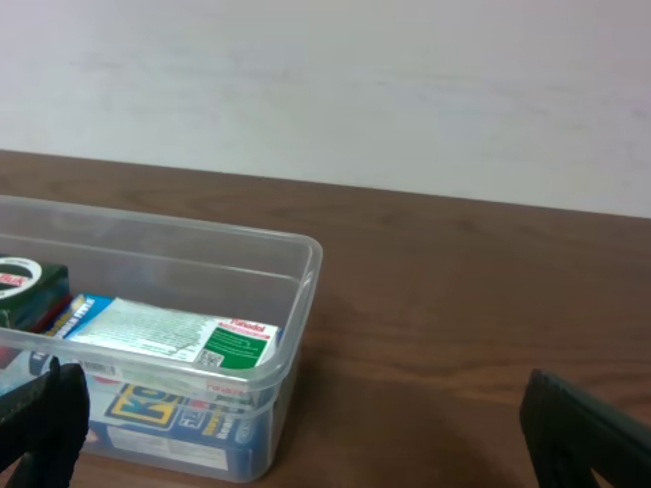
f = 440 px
How big is the sideways gap from the hand to the green box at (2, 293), and which way in inches?
8.0 inches to the left
What forward advance puts the fingertips level with the container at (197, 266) in inches?
8.3 inches
quick check: the container left or right of the tool tip
left
If we only count the gripper's forward direction, how far is the green box from the fingertips in inches?
7.0 inches
